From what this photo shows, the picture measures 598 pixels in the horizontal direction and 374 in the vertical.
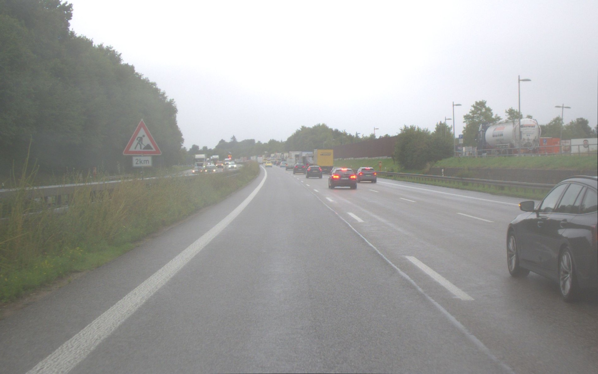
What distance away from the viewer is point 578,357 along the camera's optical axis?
8.80m

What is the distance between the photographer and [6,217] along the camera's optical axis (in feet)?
53.8

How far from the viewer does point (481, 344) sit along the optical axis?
9.28 m

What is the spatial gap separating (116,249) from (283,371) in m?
11.4

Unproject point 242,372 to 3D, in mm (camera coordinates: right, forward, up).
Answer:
(-410, 8042, -1418)

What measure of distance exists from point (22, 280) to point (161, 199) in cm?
1582

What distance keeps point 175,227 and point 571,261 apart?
51.3 ft

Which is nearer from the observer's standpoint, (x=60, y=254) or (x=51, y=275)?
(x=51, y=275)

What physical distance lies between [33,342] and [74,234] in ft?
27.4

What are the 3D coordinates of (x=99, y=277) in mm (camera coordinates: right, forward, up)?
(-2711, 14628, -1277)

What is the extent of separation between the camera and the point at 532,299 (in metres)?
12.5

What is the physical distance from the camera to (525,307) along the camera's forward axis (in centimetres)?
1163

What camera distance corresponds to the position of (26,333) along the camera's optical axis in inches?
387

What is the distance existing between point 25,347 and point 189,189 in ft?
84.7

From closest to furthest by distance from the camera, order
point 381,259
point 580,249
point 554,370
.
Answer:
1. point 554,370
2. point 580,249
3. point 381,259

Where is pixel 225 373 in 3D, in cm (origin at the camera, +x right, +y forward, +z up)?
(-53, 799, -141)

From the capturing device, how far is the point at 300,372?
799 cm

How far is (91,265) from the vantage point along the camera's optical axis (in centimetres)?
1616

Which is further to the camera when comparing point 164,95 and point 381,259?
point 164,95

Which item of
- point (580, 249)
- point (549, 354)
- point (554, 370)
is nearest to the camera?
point (554, 370)

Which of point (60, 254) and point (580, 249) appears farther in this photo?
point (60, 254)

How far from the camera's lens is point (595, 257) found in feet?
35.1

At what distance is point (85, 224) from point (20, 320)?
868 cm
